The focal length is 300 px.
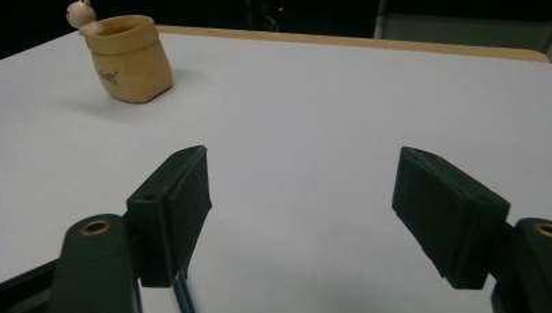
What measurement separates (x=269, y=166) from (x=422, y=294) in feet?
0.432

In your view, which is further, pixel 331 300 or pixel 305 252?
pixel 305 252

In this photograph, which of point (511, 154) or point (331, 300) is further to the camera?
point (511, 154)

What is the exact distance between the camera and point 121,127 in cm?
30.0

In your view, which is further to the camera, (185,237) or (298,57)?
(298,57)

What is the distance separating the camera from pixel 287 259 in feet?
0.557

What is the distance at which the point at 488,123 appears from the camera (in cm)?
24.5

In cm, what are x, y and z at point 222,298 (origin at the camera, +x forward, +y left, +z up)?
(15.6, 2.8, -7.5)

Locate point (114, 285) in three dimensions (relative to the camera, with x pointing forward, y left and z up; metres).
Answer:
(0.052, 0.028, -0.023)

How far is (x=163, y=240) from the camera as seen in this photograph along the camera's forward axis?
7.1 cm

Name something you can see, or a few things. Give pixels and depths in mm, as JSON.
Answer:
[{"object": "pot", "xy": [128, 60], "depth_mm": 306}]

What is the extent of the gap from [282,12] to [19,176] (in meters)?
1.768

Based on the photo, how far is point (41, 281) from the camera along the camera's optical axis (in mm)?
61

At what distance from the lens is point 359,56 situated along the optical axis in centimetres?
37.9

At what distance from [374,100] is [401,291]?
195mm

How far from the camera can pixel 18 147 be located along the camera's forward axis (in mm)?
289

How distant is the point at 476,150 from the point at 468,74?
5.27 inches

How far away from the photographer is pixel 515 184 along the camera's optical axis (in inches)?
7.62
